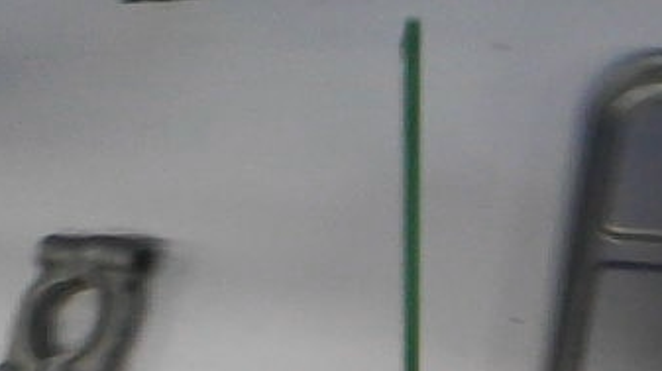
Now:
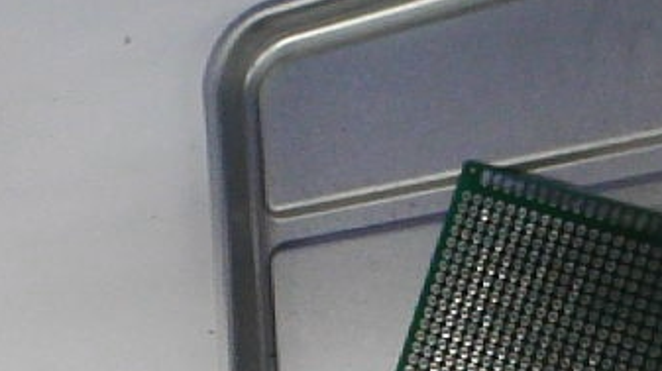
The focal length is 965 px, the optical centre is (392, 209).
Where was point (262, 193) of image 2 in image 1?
[604, 213]
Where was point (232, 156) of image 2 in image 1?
[589, 174]
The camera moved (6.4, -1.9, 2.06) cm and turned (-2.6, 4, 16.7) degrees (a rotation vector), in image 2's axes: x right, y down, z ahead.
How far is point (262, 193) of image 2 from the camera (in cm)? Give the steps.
In image 1: (604, 213)
Lens distortion: small
Corrected for the turn = (604, 213) rotated by (2.6, -4, -16.7) degrees = (522, 119)
Parallax in x = 522 − 262 = 260 px
Pixels from centre = 522 − 392 = 130 px
Depth = (focal length × move right − pixels from centre × move ahead) ÷ parallax = (965 × 6.4 − 130 × 2.06) ÷ 260 = (6176 − 267.8) ÷ 260 = 5908.2 ÷ 260 = 22.7 cm
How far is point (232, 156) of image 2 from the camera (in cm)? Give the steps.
In image 1: (589, 174)
Lens distortion: small
Corrected for the turn = (589, 174) rotated by (2.6, -4, -16.7) degrees = (497, 86)
Parallax in x = 497 − 232 = 265 px
Pixels from centre = 497 − 392 = 105 px
Depth = (focal length × move right − pixels from centre × move ahead) ÷ parallax = (965 × 6.4 − 105 × 2.06) ÷ 265 = (6176 − 216.3) ÷ 265 = 5959.7 ÷ 265 = 22.5 cm
